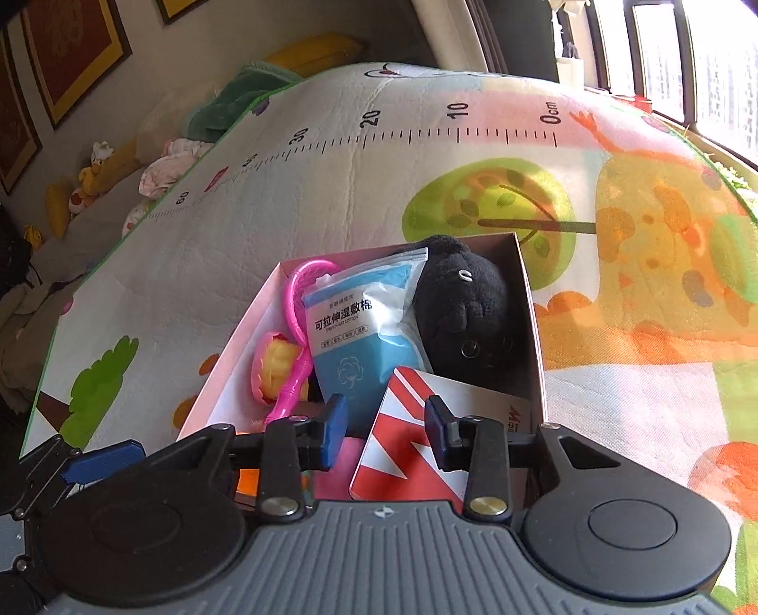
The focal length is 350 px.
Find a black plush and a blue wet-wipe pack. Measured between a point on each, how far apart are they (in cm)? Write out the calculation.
Black plush: pixel (467, 327), depth ≈ 18.9 cm
Blue wet-wipe pack: pixel (359, 310), depth ≈ 20.1 cm
Difference across the image ≈ 6.0 cm
Depth difference = 20.1 - 18.9 = 1.2 cm
Total distance = √(difference across the image² + depth difference²) = √(6.0² + 1.2²) = 6.1 cm
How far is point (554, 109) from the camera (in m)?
0.303
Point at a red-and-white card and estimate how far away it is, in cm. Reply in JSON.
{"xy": [396, 468], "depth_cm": 12.8}
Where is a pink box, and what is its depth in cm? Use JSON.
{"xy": [225, 400], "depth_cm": 21.3}
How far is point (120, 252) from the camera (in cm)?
52.8
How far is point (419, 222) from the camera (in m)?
0.323
